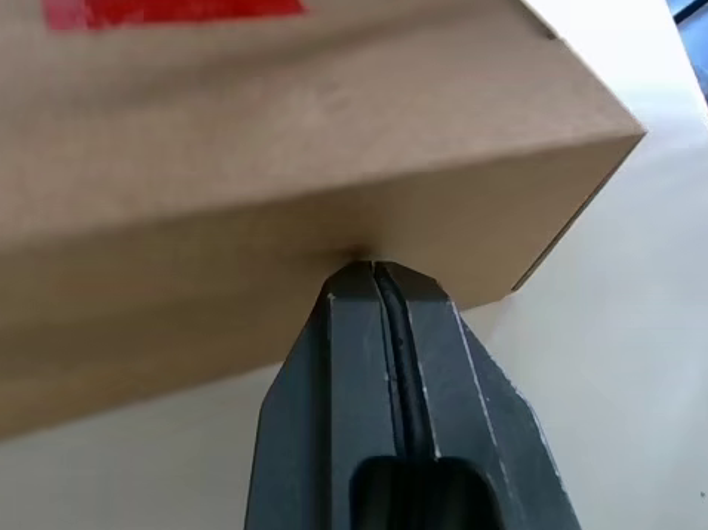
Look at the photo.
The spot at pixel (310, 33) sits ninety-eight millimetres from the camera.
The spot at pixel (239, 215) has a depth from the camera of seventy-five millimetres.
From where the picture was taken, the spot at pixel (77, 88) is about eighty millimetres away.
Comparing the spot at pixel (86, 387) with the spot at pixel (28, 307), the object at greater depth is the spot at pixel (86, 387).
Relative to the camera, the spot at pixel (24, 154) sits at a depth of seventy-one millimetres.
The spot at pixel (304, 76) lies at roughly ninety-one millimetres from the camera.
